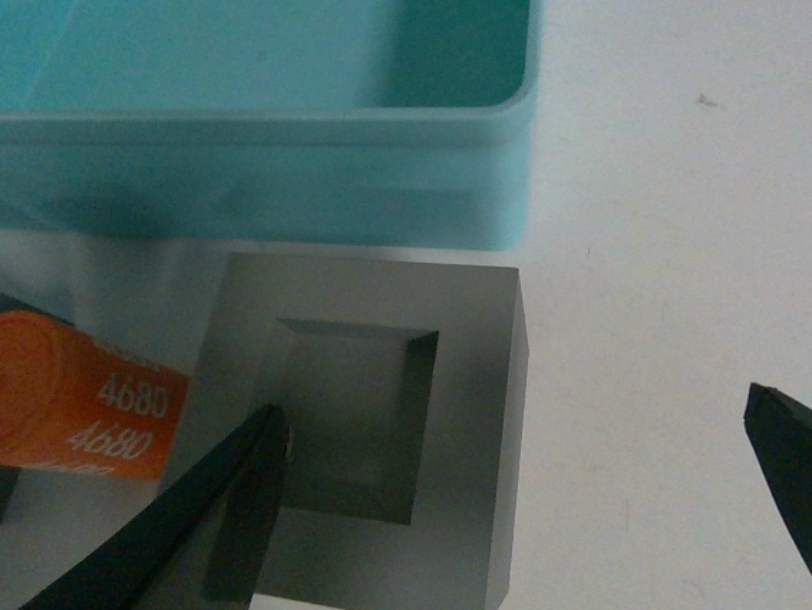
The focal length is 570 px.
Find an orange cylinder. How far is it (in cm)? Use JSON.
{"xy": [76, 404], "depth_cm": 17.6}
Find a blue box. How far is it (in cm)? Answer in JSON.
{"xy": [324, 86], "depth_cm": 30.0}
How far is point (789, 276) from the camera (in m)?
0.23
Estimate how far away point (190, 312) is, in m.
0.27
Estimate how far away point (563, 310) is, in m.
0.24
